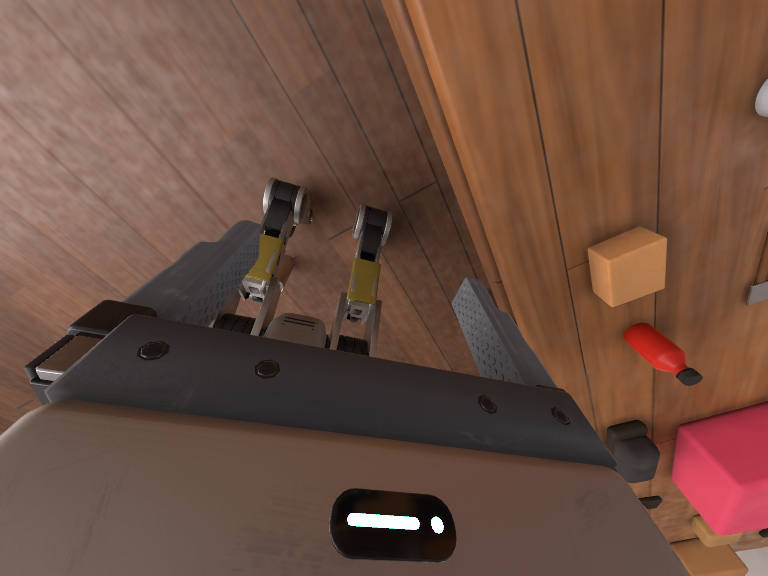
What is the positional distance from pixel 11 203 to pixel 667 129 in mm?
2070

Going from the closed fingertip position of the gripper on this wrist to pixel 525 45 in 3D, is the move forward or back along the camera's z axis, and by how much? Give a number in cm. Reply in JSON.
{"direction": "forward", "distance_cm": 15.5}

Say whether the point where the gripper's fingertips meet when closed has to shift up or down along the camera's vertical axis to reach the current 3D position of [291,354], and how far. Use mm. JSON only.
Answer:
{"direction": "down", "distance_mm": 26}

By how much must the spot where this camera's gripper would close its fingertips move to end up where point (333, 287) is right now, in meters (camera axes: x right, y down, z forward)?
(-0.251, 0.009, 1.282)

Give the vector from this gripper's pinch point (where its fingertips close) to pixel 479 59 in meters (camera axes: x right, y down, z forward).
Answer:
(0.117, -0.246, 0.161)

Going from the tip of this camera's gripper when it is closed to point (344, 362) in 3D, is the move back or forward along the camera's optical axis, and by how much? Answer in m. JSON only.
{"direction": "back", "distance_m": 0.088}

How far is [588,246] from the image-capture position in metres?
0.45

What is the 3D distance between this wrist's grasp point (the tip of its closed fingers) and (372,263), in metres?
0.54

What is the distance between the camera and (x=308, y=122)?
1.03 metres

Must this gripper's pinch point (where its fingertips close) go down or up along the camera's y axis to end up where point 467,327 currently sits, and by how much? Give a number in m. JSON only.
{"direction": "down", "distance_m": 0.031}

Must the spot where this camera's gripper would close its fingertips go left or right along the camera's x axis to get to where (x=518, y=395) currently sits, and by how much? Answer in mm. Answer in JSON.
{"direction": "right", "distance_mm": 45}

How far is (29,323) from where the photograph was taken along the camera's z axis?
1487mm

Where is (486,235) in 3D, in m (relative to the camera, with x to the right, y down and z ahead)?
(0.175, -0.090, 0.473)

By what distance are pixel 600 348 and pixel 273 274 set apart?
0.74m

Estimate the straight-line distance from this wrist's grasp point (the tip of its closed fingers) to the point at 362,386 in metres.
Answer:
0.10

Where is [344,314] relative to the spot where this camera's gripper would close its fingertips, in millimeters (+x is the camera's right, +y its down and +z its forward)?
(-84, 74, 508)

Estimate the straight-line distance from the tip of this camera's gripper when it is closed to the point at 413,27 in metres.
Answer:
0.34

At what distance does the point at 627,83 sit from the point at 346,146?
919 mm

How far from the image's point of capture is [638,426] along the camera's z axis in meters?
0.72

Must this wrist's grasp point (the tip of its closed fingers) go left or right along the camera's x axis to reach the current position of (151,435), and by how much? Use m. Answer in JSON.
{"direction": "left", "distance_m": 0.024}
